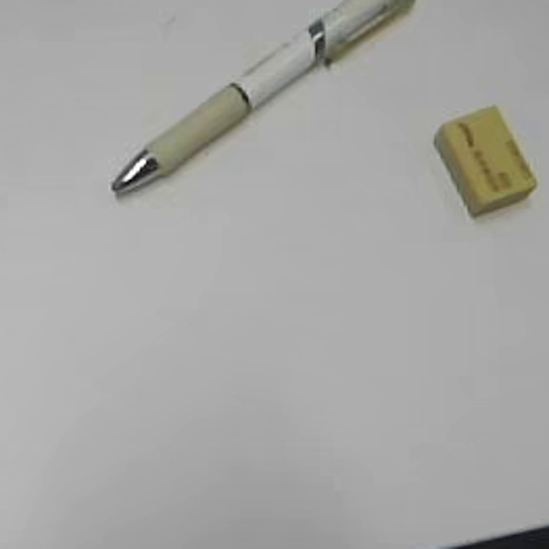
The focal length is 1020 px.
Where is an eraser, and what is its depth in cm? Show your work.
Position in the image: (485, 161)
Endpoints: (463, 118), (507, 206)
Size in pixels = √((507 − 463)² + (206 − 118)²) = 98 px
Real size ≈ 3.4 cm
Depth = focal length × real size ÷ size in pixels = 1020 × 3.4 ÷ 98 = 35.4 cm
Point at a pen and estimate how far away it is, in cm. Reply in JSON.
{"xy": [274, 69], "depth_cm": 34.8}
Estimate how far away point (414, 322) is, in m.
0.334
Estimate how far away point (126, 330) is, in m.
0.325
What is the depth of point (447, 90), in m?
0.360
